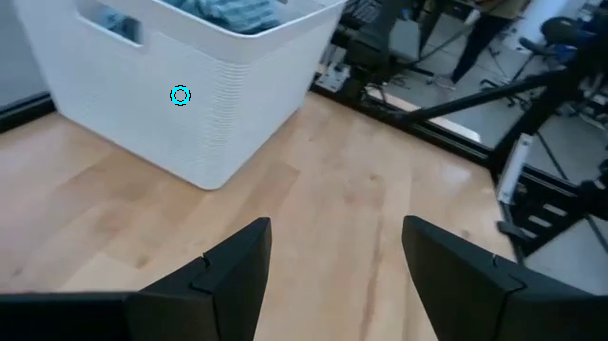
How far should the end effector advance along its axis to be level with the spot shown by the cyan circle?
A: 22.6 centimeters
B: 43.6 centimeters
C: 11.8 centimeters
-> A
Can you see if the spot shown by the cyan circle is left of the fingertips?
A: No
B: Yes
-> B
